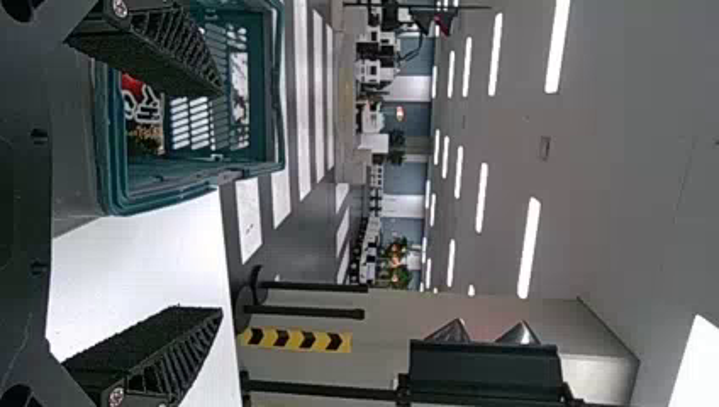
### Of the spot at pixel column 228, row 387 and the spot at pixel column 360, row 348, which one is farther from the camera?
The spot at pixel column 360, row 348

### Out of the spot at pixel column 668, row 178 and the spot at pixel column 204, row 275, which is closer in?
The spot at pixel column 204, row 275

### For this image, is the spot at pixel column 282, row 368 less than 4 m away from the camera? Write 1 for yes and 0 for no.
1

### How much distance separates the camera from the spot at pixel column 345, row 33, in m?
6.56 m

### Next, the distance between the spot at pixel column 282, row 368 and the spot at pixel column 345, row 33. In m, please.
5.77 m

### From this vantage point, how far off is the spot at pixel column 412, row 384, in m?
1.78 m

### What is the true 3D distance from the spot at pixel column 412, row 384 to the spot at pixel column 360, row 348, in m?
0.82 m

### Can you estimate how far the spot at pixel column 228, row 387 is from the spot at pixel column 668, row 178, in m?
2.61 m

